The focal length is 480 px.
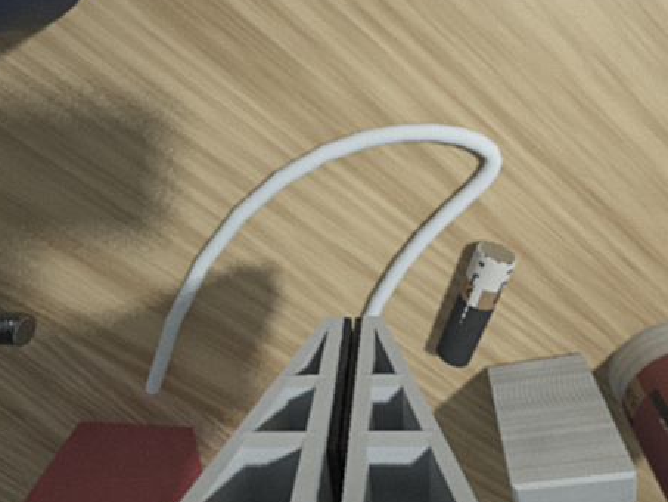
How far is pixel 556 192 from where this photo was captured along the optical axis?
15.6 centimetres

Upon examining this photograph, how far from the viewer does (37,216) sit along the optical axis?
18.8cm

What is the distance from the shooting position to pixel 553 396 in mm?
178

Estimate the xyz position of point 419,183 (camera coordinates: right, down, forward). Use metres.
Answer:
(0.030, -0.023, 0.161)

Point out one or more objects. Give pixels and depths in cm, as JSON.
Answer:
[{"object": "block", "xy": [565, 467], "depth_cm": 15.5}, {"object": "battery", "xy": [475, 303], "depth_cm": 16.8}]

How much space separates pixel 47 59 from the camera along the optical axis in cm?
15.6

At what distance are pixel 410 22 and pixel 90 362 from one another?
195mm

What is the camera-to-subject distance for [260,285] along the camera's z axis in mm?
193

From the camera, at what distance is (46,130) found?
0.169m

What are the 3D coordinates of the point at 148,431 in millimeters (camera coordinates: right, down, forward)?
(-86, 84, 243)

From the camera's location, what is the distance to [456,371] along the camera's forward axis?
205 mm

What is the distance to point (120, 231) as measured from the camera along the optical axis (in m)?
0.187

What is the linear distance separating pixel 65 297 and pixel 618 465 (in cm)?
21.3
